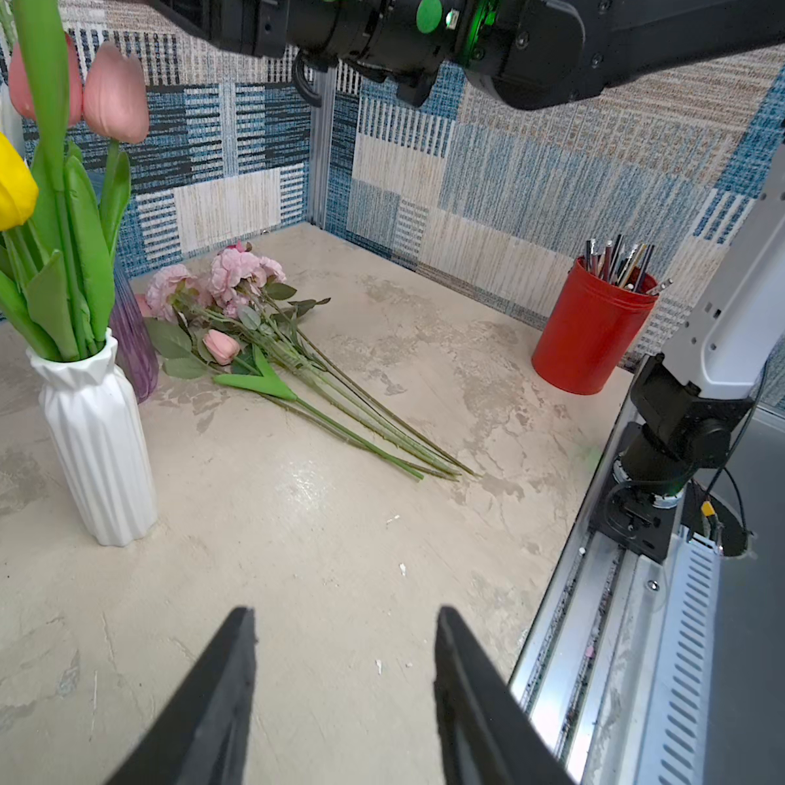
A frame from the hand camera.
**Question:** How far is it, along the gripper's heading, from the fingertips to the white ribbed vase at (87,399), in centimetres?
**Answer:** About 19.4 centimetres.

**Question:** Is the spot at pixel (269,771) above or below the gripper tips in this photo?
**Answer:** Below.

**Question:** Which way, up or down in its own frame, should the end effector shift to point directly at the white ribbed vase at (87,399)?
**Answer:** Down.

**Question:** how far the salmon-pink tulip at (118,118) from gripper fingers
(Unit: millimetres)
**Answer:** About 254 millimetres.

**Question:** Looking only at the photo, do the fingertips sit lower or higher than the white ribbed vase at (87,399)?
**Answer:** Lower.

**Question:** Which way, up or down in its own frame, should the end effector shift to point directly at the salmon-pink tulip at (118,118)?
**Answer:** Up.

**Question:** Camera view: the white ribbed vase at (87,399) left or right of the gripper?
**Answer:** Left.

